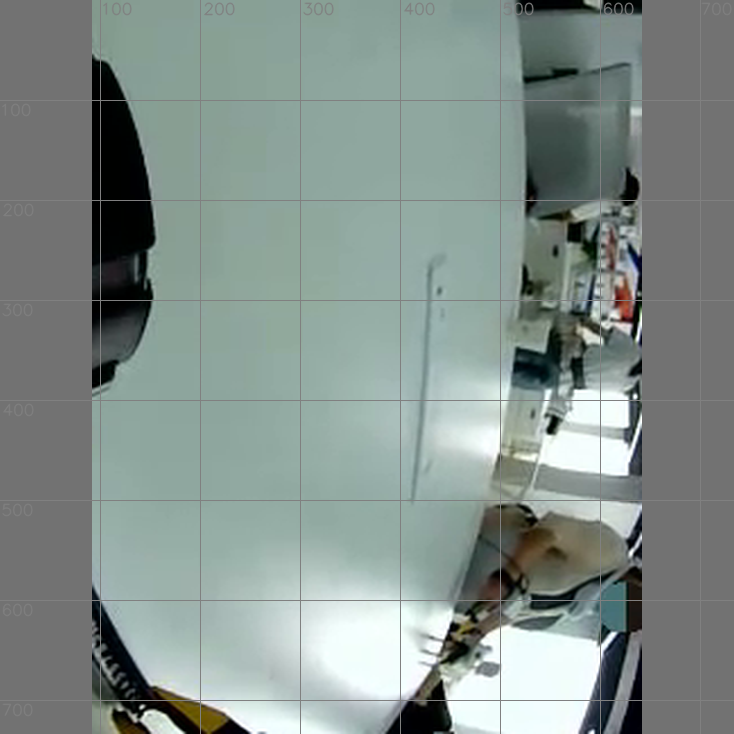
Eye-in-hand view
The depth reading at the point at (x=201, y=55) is 16.4 cm.
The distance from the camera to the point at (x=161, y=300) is 18.6 cm.
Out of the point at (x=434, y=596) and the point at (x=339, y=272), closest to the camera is the point at (x=339, y=272).
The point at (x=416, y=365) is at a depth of 49.5 cm.
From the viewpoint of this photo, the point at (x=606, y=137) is 103.0 cm away.
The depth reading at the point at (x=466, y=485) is 94.9 cm.
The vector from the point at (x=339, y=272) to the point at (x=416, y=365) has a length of 20.5 cm.
